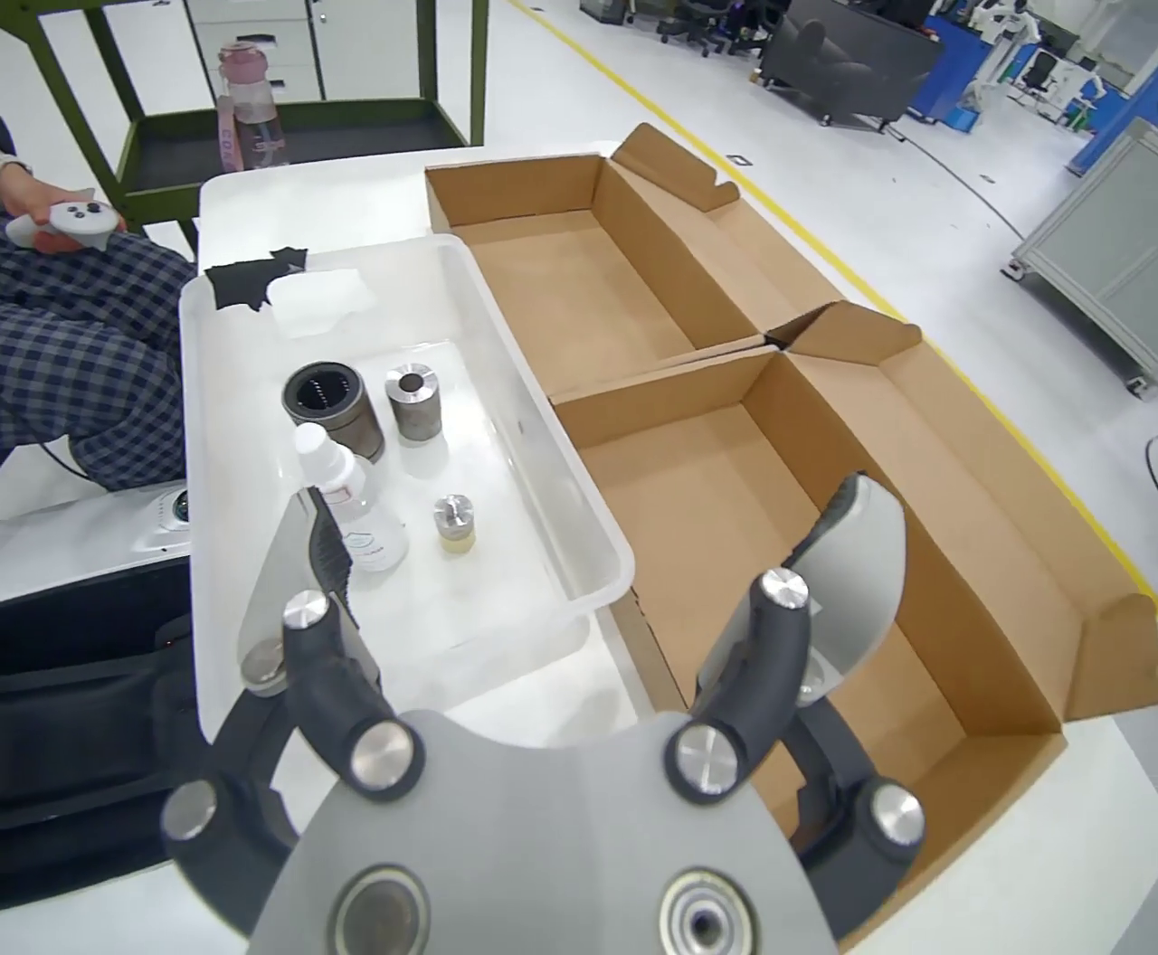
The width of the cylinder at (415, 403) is 4 cm.
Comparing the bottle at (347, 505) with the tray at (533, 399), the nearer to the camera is the bottle.
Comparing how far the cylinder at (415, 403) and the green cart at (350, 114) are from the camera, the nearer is the cylinder.
